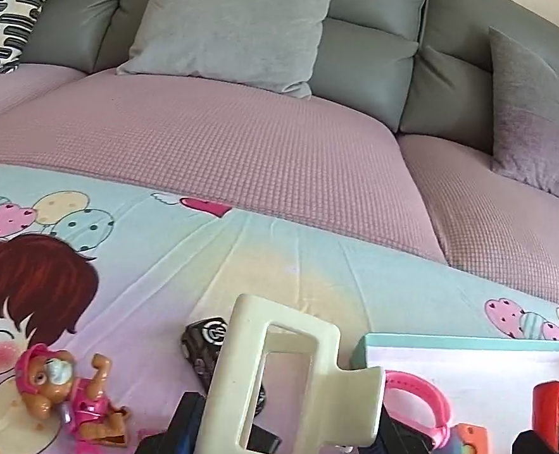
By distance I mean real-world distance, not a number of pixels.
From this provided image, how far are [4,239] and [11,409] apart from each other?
0.17 meters

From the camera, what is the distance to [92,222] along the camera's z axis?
32.7 centimetres

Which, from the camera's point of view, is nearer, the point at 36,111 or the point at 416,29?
the point at 36,111

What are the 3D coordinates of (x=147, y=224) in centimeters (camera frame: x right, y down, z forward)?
(-12.0, -0.5, 34.3)

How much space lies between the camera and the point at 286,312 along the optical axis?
0.358 feet

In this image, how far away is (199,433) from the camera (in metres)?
0.09

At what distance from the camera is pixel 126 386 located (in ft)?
0.70

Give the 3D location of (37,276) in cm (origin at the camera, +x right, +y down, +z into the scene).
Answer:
(-19.0, 3.1, 26.2)

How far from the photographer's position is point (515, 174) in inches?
28.73

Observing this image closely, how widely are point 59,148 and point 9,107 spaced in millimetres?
314

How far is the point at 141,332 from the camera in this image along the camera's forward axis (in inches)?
9.73

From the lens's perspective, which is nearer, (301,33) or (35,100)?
(35,100)

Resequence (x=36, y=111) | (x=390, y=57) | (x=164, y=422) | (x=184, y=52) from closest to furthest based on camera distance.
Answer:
(x=164, y=422) → (x=36, y=111) → (x=184, y=52) → (x=390, y=57)

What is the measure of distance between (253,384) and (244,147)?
0.45 meters

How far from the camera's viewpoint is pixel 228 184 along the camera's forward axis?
0.44 meters

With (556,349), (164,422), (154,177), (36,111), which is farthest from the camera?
(36,111)

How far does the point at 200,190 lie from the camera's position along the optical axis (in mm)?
427

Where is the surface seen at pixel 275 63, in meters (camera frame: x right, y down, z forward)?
(-0.007, -0.334, 0.741)

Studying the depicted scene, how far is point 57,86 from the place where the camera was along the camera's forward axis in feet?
2.49

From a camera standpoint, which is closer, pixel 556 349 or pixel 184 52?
pixel 556 349

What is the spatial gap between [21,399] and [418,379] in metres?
0.27

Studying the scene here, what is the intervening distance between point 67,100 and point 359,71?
24.39 inches

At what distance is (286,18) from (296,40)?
0.06 meters
